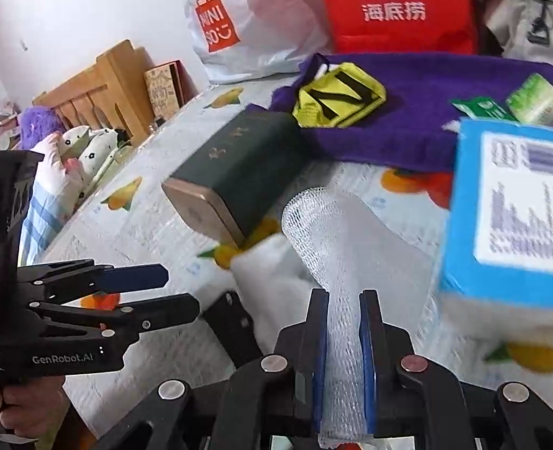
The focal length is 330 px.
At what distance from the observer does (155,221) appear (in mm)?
360

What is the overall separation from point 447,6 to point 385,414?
1.553 feet

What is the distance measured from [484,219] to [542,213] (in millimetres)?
37

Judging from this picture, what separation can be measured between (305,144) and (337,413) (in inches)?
10.79

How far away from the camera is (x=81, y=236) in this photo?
40.3 cm

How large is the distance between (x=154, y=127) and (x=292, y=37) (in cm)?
54.5

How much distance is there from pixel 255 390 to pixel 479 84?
43.5 cm

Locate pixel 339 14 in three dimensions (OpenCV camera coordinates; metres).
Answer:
(0.084, -0.330, 0.437)

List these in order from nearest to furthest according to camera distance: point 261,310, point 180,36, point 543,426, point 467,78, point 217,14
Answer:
point 543,426 → point 261,310 → point 467,78 → point 217,14 → point 180,36

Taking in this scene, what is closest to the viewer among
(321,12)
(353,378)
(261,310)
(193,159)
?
(353,378)

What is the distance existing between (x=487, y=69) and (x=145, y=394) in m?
0.511

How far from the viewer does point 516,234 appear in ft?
0.464

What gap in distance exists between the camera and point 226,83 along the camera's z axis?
0.594m

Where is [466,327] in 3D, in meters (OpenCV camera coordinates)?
(0.106, 0.061, 0.160)

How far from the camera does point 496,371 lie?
147mm

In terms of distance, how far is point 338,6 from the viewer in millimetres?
426

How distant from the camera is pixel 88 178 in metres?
1.112

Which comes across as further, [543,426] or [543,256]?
[543,256]

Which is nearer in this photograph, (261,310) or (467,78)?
(261,310)

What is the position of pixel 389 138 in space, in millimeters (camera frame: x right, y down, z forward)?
(97, -77, 271)

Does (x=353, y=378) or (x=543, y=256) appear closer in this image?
(x=353, y=378)

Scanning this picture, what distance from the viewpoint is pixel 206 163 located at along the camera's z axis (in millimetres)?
284

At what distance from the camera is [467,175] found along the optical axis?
0.593 ft
